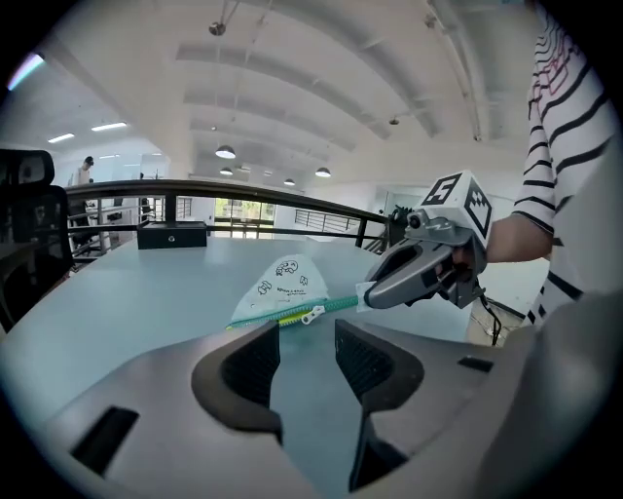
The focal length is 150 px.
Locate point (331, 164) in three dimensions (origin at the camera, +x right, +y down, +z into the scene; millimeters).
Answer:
(869, -3551, 5629)

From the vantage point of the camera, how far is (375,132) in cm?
352.4

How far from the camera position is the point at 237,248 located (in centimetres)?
54.9

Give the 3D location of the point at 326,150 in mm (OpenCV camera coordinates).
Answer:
(603, -3730, 4952)

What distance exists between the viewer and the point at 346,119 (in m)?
3.35

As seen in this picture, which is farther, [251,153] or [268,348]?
[251,153]

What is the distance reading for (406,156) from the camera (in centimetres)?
363.1

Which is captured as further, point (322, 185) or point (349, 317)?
point (322, 185)

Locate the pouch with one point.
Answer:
[283,282]

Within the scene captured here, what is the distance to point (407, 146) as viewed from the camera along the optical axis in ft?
11.48

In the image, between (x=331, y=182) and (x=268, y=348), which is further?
(x=331, y=182)

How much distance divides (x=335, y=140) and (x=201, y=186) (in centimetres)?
527.3

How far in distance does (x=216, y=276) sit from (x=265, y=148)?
6.09 m

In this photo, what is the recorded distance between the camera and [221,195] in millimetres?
667

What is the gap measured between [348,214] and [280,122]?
14.551ft

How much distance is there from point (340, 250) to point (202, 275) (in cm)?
64.2

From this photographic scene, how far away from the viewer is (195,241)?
1.487 ft

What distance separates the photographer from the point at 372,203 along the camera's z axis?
4.91 m
